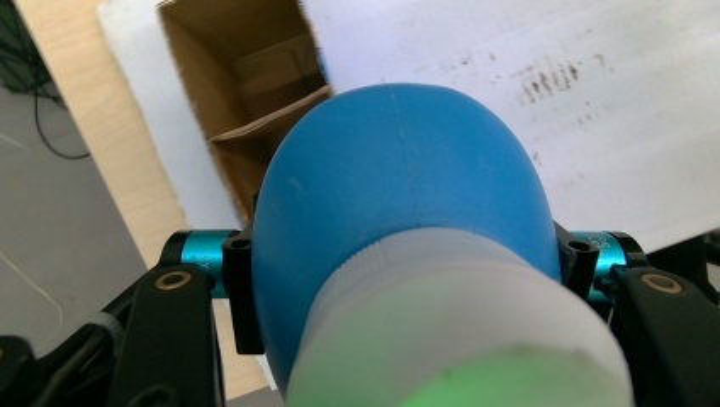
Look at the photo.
How far does the surface at (622, 309) lie from the point of view of this shot? Around 3.2 inches.
Depth to the surface at (506, 50), please. The surface at (506, 50) sits about 16.4 inches away.
How far from the camera would you say the surface at (685, 292) is? I'd estimate 3.1 inches.
Looking at this photo, would you say the surface at (78, 158) is nearer to the camera than the surface at (613, 199)? No
Determine whether the surface at (80, 233) is positioned farther from the camera than the surface at (405, 311). Yes
Now find how far the surface at (78, 158) is from the surface at (80, 233). The distance is about 9.5 inches.
